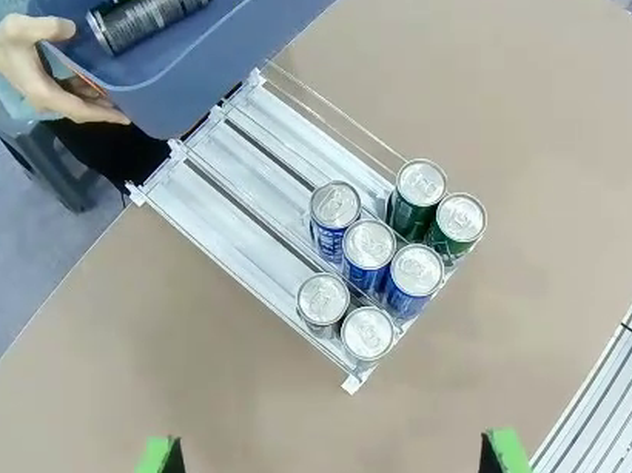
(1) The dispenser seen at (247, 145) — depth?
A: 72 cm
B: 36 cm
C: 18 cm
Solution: A
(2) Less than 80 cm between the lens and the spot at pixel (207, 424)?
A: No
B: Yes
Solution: B
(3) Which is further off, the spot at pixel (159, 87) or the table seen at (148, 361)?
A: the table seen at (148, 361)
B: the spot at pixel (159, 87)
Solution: A
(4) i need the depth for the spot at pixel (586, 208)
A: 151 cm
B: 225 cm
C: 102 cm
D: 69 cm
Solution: D
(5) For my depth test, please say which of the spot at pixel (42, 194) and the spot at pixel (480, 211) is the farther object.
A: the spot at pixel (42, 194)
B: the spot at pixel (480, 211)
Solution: A
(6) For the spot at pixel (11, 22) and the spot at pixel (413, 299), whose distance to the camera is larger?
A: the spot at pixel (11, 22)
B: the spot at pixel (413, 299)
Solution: B
